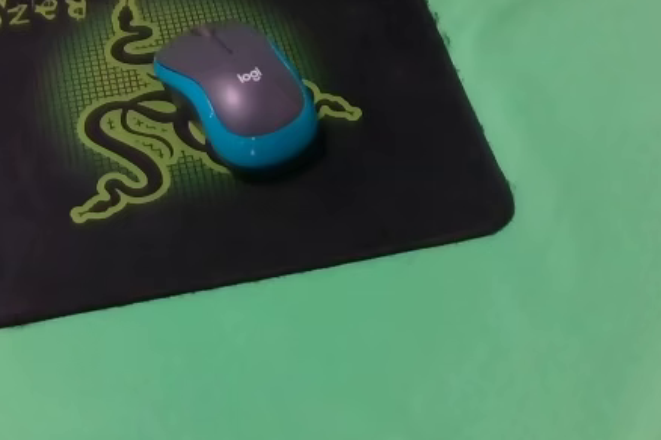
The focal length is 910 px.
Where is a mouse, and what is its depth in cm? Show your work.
Pixel: (237, 95)
Edges: (201, 123), (287, 57)
Size in pixels = √((287 − 201)² + (123 − 57)²) = 108 px
Physical size ≈ 5.2 cm
Depth = focal length × physical size ÷ size in pixels = 910 × 5.2 ÷ 108 = 43.8 cm
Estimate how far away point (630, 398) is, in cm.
37.8
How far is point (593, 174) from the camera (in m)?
0.440
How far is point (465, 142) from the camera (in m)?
0.448
